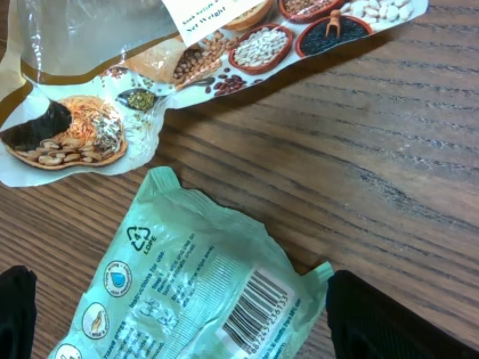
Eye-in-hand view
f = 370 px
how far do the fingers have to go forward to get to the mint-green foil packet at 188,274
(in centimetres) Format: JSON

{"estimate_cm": 2.7}

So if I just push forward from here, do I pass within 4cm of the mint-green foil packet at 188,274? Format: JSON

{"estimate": true}

